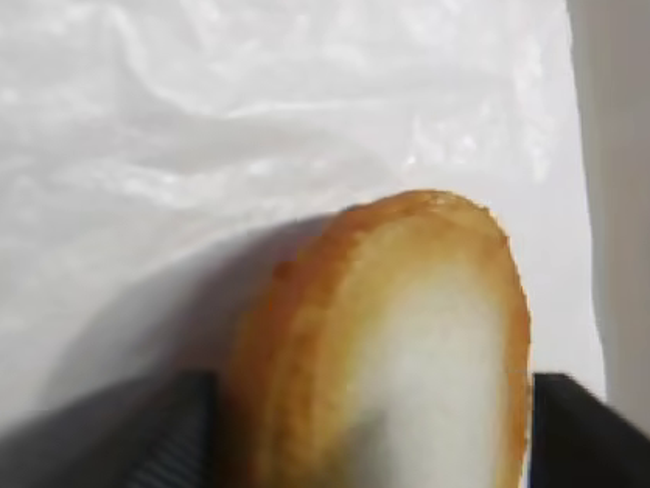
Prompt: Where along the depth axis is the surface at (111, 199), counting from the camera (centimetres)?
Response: About 13 centimetres from the camera.

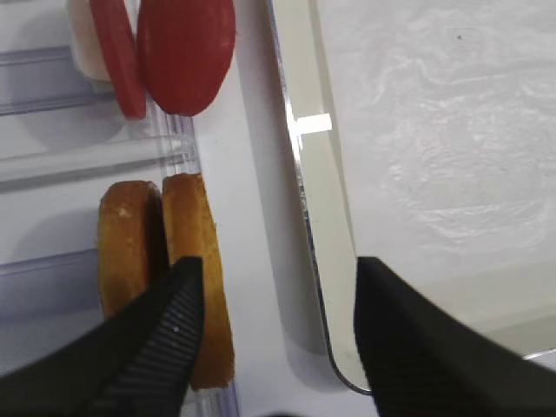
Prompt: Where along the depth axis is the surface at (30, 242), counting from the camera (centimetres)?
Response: About 24 centimetres from the camera.

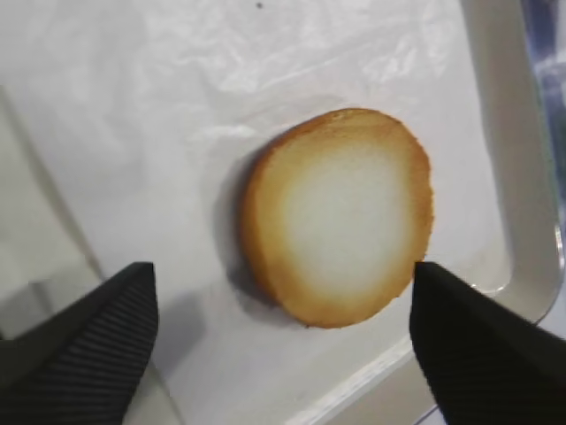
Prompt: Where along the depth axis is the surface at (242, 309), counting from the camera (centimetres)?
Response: About 19 centimetres from the camera.

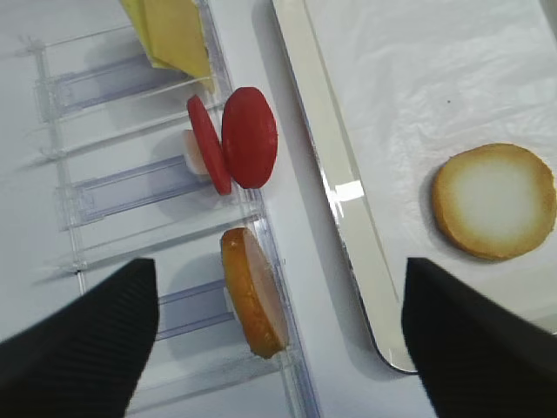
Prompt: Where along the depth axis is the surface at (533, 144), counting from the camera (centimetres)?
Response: About 37 centimetres from the camera.

